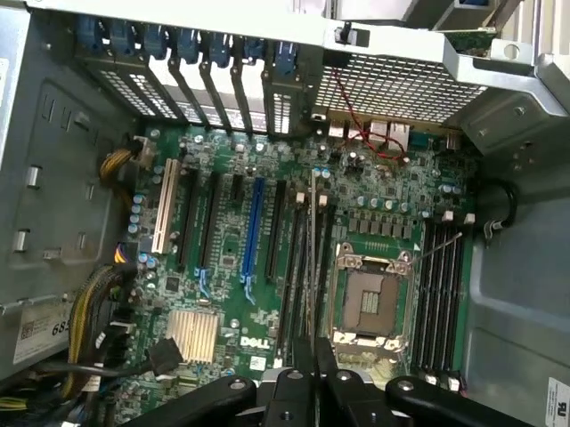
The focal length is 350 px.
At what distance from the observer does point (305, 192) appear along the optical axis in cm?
33.4

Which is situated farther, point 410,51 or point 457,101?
point 457,101

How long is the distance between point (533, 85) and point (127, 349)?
0.368m

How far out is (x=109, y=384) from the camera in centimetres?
30.7

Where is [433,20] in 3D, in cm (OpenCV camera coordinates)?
(13.5, -18.0, 31.5)

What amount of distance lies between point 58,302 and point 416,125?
0.321 m

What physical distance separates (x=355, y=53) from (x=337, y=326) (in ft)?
0.759

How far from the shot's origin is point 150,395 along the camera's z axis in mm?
316

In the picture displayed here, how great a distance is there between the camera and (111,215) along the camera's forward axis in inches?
12.08

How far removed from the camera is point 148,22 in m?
0.186

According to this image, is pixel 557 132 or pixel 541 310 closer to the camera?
pixel 557 132

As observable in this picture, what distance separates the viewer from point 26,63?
0.621 feet

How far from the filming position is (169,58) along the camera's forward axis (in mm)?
226

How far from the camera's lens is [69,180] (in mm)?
241

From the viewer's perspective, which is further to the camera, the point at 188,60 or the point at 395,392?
the point at 188,60

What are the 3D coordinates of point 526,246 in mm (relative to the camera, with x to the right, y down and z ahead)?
(186, 22, 266)

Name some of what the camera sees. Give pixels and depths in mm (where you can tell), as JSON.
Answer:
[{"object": "CPU socket", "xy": [370, 298], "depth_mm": 325}, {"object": "ram", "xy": [313, 259]}]

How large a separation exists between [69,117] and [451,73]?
0.241 meters
